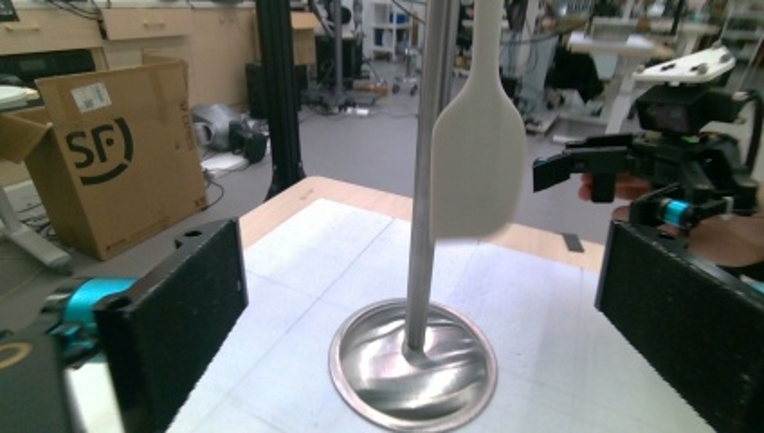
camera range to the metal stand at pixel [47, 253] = 1409 mm
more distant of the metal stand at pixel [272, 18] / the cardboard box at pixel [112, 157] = The cardboard box
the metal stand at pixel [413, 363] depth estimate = 339 mm
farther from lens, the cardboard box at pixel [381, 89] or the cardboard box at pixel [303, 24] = The cardboard box at pixel [381, 89]
